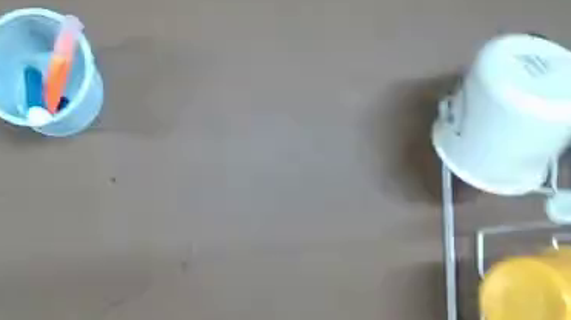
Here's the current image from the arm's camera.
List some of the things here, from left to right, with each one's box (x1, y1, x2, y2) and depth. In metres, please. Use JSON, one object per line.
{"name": "blue marker", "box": [25, 66, 52, 126], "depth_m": 0.425}
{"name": "orange marker", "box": [43, 15, 83, 114], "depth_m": 0.454}

